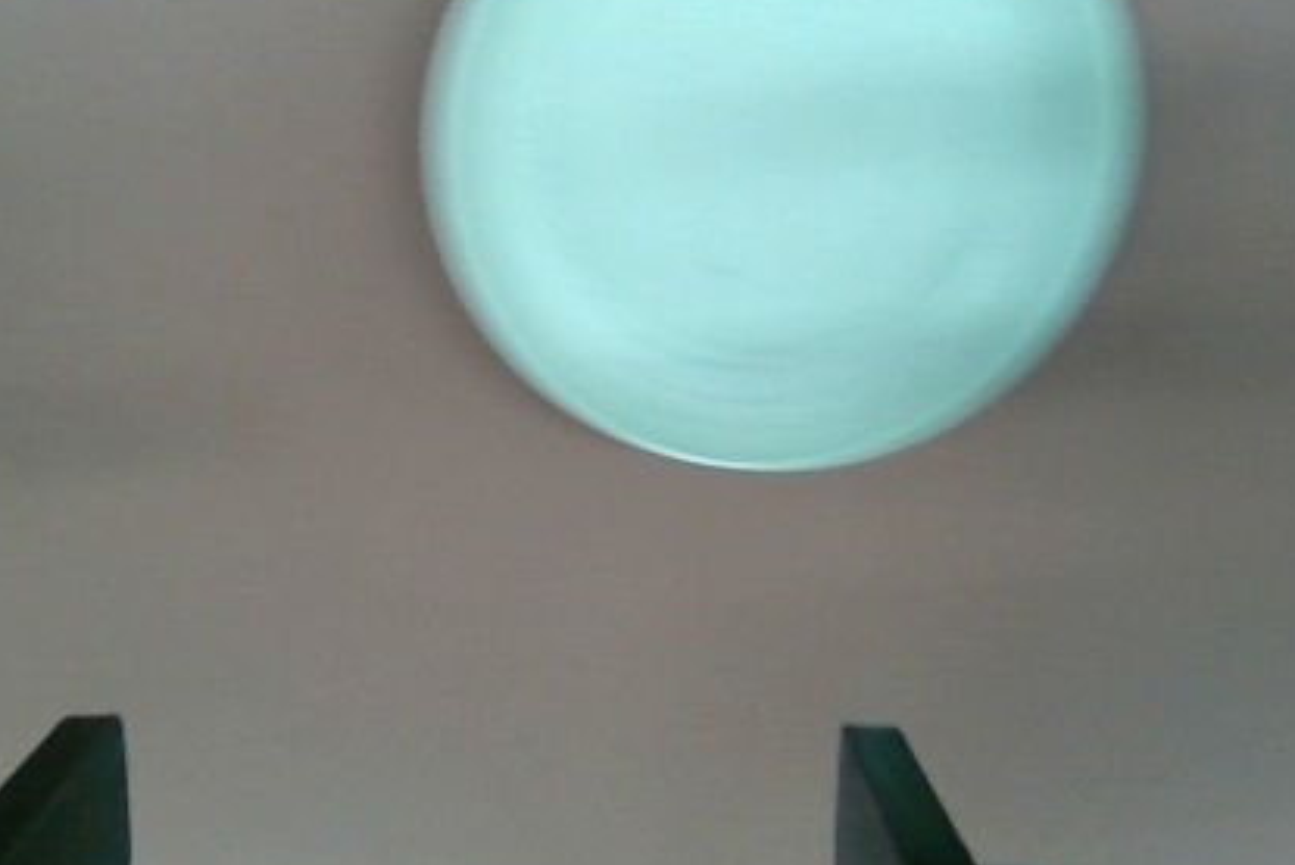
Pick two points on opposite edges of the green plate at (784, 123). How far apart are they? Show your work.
True size ≈ 24.1 cm
Edge pixels: (422, 128), (1137, 128)
Size in the image = 1137 − 422 = 715 px
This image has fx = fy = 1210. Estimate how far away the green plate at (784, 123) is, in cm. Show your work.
Depth = focal length × true size / size in the image = 1210 × 24.1 / 715 = 40.8 cm
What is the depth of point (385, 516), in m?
0.47
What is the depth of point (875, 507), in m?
0.46
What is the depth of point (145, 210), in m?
0.43
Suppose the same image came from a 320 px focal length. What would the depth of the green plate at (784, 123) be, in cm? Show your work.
Depth = focal length × true size / size in the image = 320 × 24.1 / 715 = 10.8 cm
